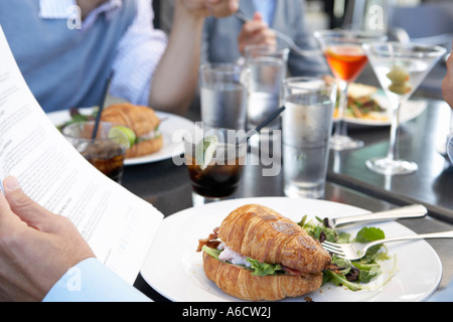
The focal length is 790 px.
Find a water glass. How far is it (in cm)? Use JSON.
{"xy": [306, 135], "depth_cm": 92.2}
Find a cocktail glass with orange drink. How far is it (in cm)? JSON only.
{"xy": [344, 72], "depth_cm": 119.5}
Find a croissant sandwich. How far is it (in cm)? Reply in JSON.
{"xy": [263, 256], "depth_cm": 69.8}
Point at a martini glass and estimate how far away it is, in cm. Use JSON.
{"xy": [399, 90], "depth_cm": 103.9}
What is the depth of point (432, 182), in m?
0.986
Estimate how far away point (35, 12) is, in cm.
130.0
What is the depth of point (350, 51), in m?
1.169
